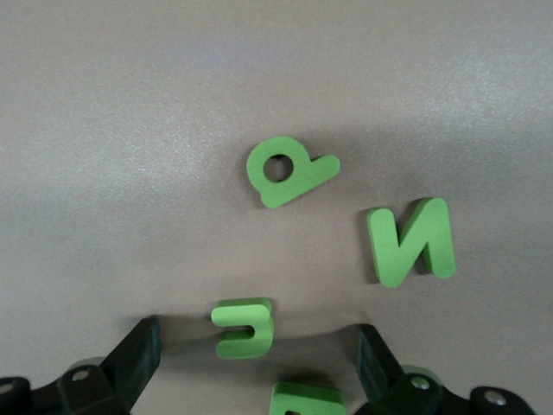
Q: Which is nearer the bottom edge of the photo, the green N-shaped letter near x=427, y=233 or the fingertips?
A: The fingertips are nearer the bottom of the photo than the green N-shaped letter near x=427, y=233.
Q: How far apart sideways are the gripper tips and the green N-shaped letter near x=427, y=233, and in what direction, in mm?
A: Probably 67mm right.
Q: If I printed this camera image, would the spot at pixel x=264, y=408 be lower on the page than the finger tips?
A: Yes.
